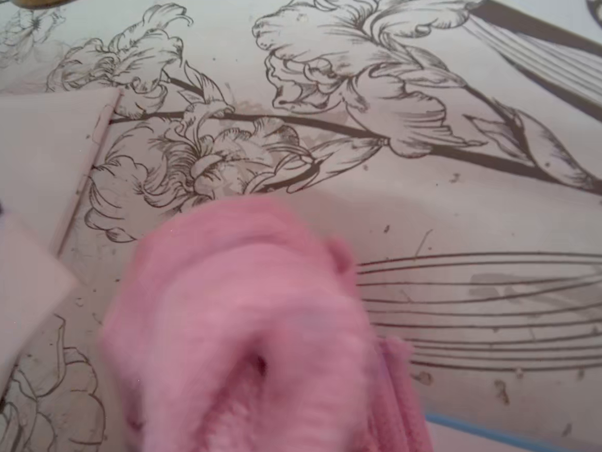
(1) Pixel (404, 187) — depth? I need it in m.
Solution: 0.140 meters
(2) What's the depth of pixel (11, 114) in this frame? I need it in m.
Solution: 0.199 meters
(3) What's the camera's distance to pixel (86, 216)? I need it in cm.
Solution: 15.8 centimeters
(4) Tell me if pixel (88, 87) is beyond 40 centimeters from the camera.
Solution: nope
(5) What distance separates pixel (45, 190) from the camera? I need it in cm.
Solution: 16.9 centimeters
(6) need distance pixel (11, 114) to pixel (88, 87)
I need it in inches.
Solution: 2.1 inches
